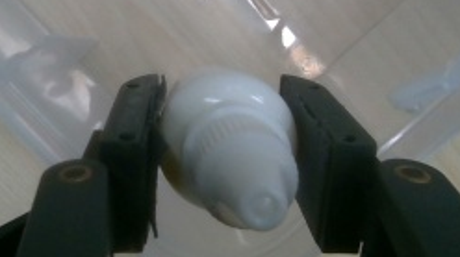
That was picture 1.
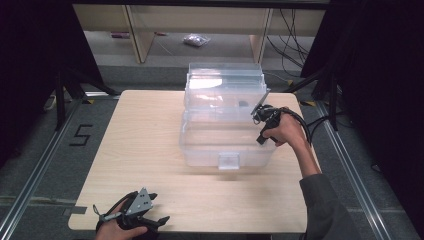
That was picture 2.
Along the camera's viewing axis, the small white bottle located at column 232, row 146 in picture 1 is 74 millimetres out.
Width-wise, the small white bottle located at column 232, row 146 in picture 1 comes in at 26 millimetres.
